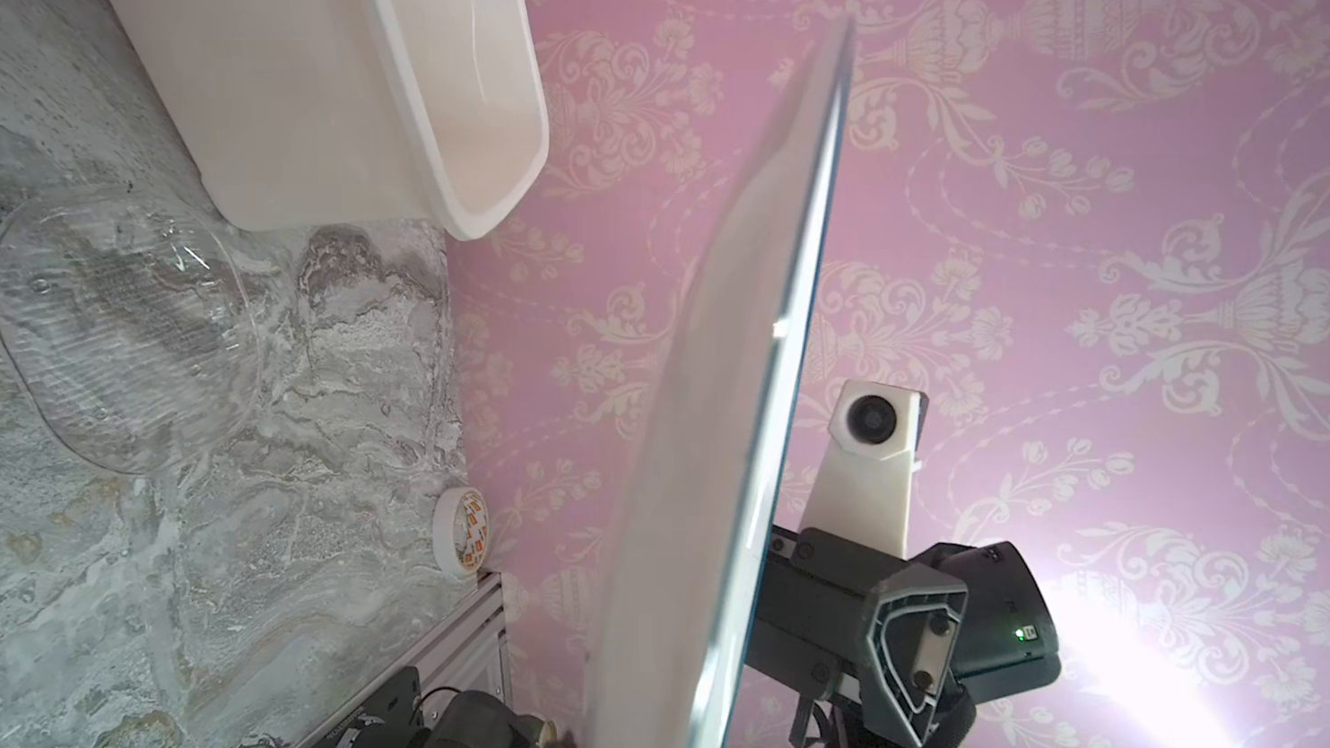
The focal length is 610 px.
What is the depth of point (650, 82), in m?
0.690
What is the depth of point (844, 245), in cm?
65.8
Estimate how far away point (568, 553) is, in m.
0.780
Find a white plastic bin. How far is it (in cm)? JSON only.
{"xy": [327, 21], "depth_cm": 31.2}
